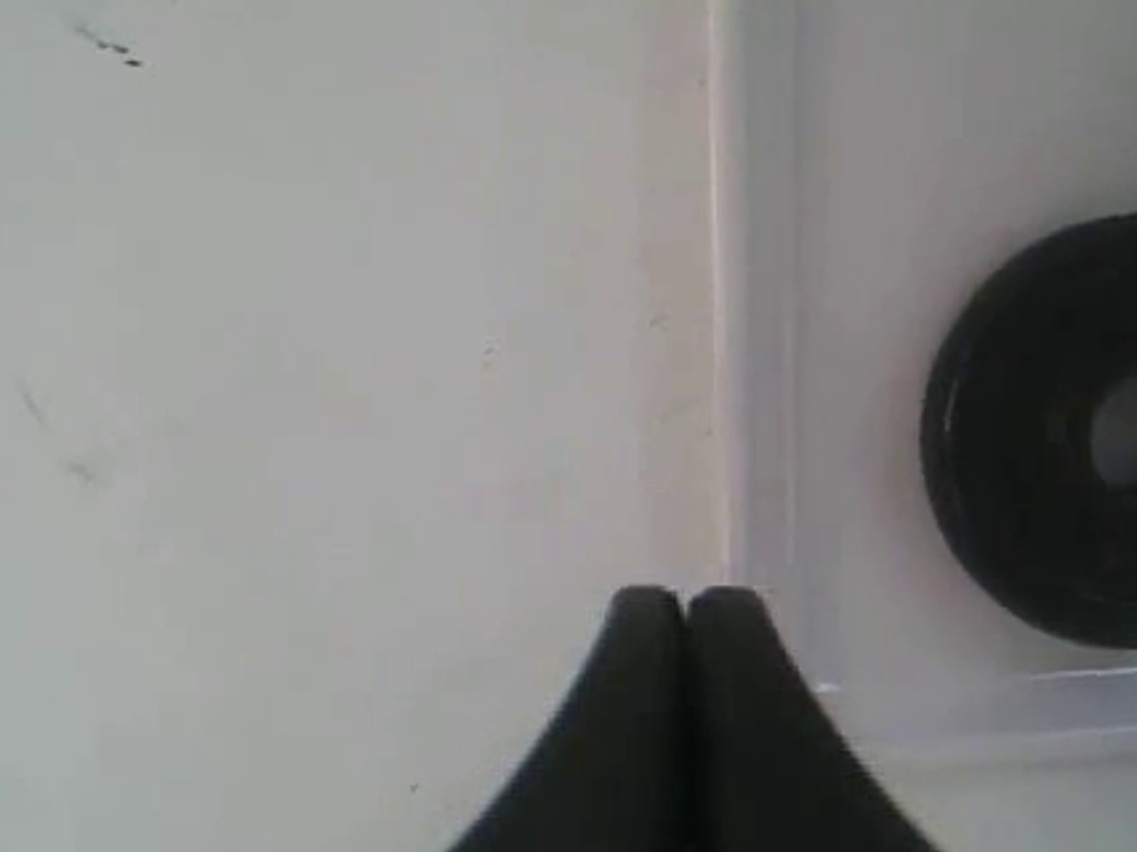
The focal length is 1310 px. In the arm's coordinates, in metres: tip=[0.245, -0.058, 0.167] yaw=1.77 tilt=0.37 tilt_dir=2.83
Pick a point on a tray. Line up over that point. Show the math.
Tray: at (741, 288)
Going straight down, the gripper lands at: (536, 460)
Error right in the image ~ 0.043 m
Error up in the image ~ 0.035 m
Image right, in the arm's axes = (cos(yaw), sin(yaw)) = (cos(1.77), sin(1.77)) = (-0.198, 0.980)
Image up, in the arm's axes = (-sin(yaw), cos(yaw)) = (-0.980, -0.198)
Move = error right * image right + error up * image up = 0.043 * (-0.198, 0.980) + 0.035 * (-0.980, -0.198) = (-0.043, 0.035) m
Goal = tip + move = (0.245, -0.058) + (-0.043, 0.035) = (0.202, -0.023) m
Length of the move = sqrt((-0.043)**2 + 0.035**2) = 0.055 m
Lined up before the move (within 0.02 m)? 0.055 >= 0.02, so no
